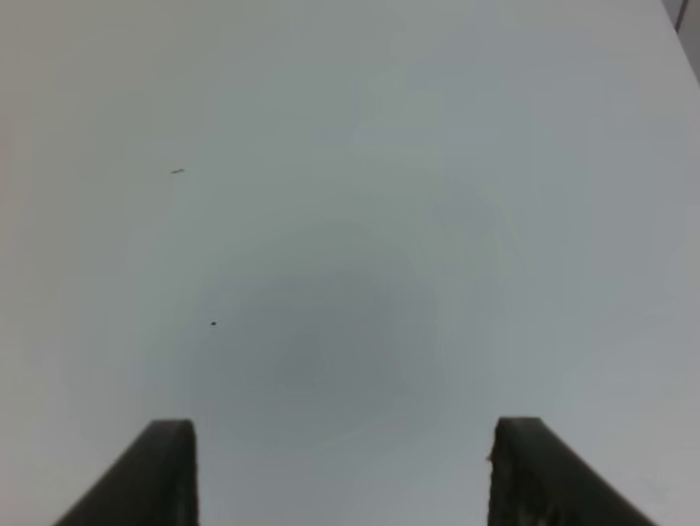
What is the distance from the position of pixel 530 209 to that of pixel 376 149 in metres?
0.10

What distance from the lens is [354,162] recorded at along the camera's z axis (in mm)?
534

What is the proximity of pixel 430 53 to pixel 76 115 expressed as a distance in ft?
0.80

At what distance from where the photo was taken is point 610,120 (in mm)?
565

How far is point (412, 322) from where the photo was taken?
17.61 inches

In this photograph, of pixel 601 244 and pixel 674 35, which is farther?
pixel 674 35

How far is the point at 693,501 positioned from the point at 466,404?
304 mm

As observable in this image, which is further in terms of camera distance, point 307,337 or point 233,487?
point 307,337

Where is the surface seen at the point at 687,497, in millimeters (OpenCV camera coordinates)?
(43, 30, 115)

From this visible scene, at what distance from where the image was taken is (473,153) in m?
0.54

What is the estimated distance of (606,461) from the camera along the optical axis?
39.7cm

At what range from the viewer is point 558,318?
45.1 cm

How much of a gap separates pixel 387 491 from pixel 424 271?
132 millimetres

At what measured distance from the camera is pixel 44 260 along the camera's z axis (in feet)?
1.56

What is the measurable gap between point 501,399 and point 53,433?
209mm

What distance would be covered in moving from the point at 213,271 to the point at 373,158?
0.13 m

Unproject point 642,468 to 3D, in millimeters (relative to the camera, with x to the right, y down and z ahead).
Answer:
(128, 90, 394)

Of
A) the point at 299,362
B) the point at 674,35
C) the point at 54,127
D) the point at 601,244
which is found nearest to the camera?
the point at 299,362

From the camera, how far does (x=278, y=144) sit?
54.4 cm

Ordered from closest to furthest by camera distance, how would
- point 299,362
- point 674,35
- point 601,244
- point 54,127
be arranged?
point 299,362
point 601,244
point 54,127
point 674,35

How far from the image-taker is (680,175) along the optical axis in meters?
0.53

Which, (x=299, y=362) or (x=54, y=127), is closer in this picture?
(x=299, y=362)

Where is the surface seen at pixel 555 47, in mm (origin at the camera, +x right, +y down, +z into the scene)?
(142, -150, 620)
